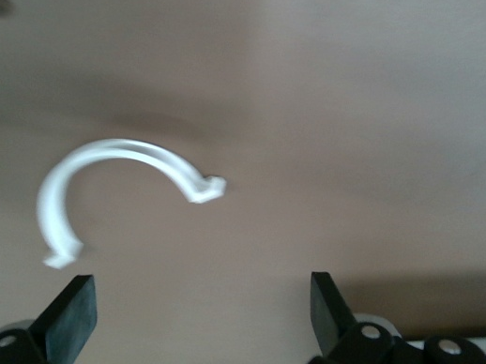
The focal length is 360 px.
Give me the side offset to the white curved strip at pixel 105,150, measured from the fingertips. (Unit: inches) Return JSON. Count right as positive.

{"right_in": -4.0}

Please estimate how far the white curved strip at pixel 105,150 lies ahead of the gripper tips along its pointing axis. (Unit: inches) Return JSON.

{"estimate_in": 6.8}

